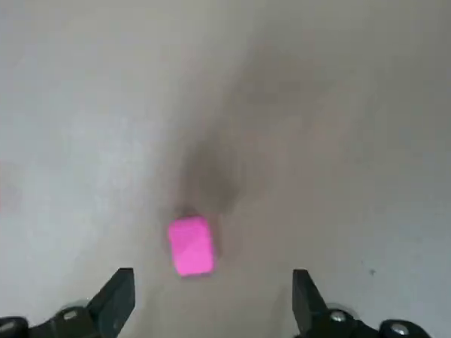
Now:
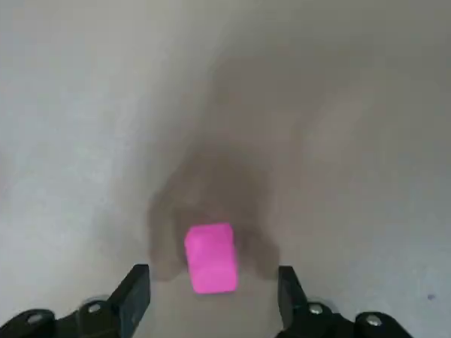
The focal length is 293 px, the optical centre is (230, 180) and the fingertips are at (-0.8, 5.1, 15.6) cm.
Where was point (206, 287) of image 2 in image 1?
[187, 270]
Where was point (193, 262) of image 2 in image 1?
[174, 249]
